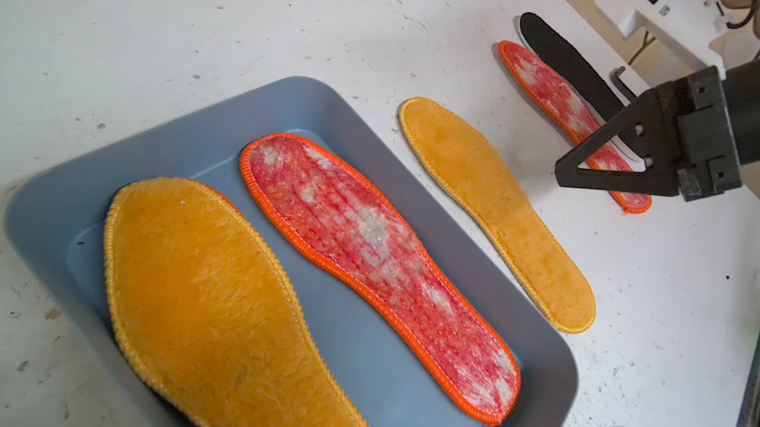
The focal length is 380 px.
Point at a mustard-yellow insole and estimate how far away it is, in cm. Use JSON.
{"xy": [458, 155], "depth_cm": 33.6}
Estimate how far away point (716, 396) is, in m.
0.326
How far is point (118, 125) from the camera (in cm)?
23.8
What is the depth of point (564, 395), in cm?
23.0
